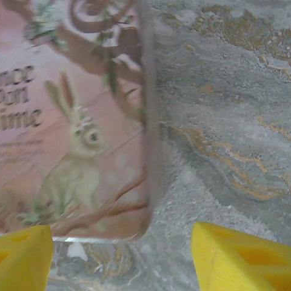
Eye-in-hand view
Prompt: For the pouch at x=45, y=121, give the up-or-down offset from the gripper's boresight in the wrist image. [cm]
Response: 2.4 cm up

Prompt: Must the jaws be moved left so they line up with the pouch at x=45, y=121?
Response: yep

